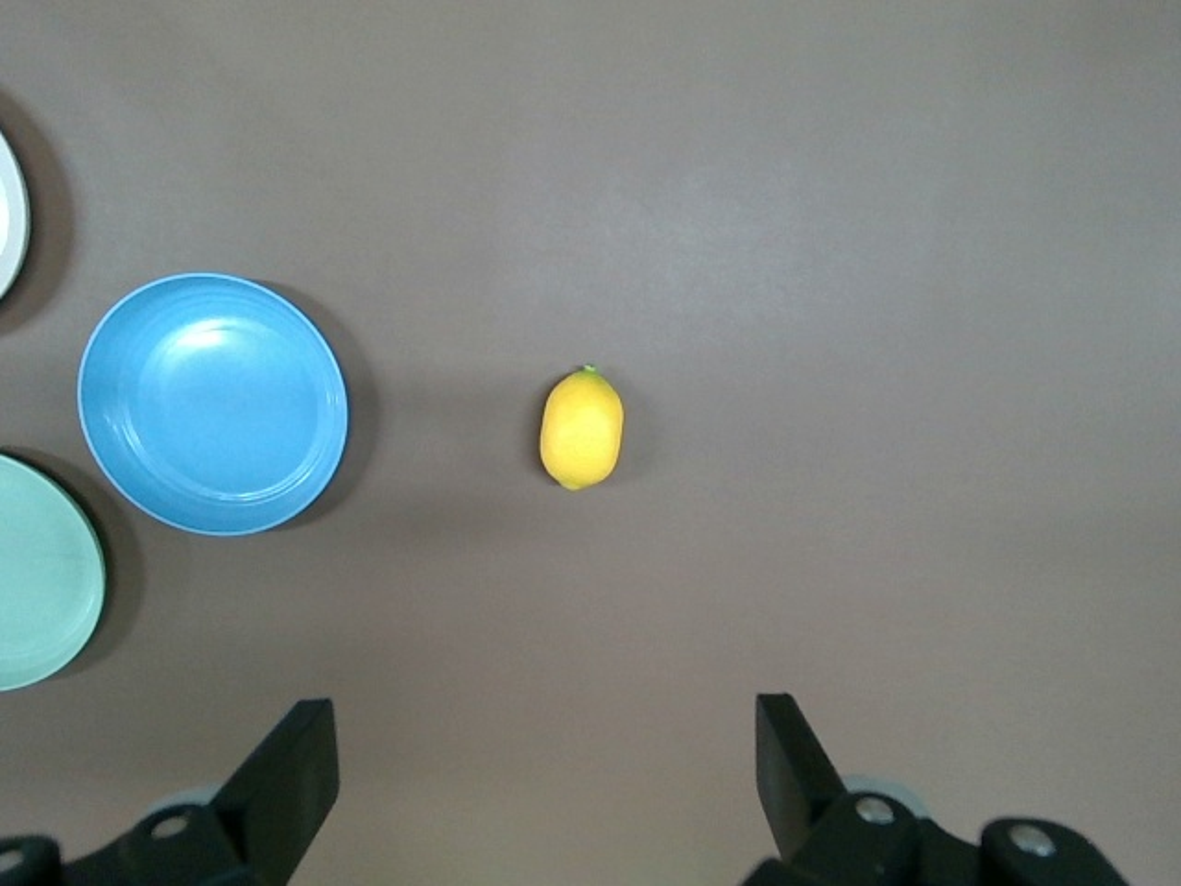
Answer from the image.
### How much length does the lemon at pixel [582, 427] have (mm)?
88 millimetres

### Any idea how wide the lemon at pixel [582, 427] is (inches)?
2.4 inches

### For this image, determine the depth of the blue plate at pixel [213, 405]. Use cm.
54.9 centimetres

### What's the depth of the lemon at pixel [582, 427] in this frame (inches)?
19.9 inches

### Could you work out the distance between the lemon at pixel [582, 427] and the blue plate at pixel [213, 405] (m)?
0.290 metres

